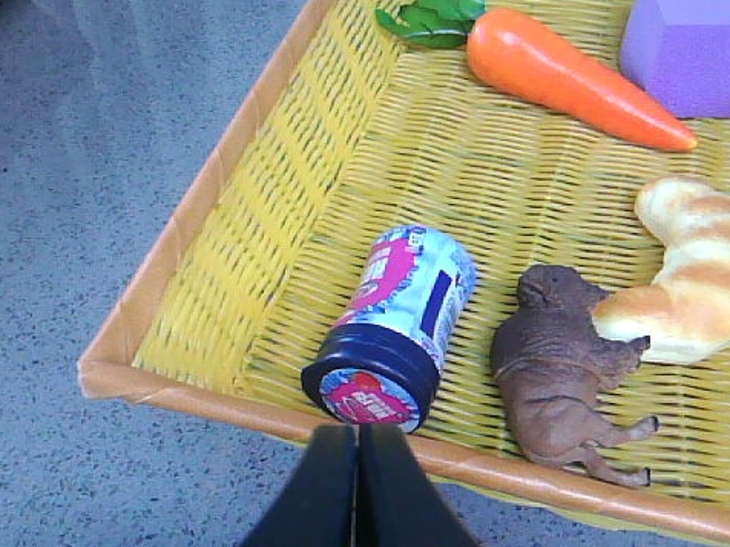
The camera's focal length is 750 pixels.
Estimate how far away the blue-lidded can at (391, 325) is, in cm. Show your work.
Actual size ≈ 4.0 cm
Endpoints: (350, 303), (443, 354)
Apparent size = sqrt((443 - 350)^2 + (354 - 303)^2) = 106 px
Distance = focal length * actual size / apparent size = 750 * 4.0 / 106 = 28.3 cm
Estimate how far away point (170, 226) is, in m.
0.28
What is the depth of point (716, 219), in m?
0.33
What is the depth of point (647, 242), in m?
0.38
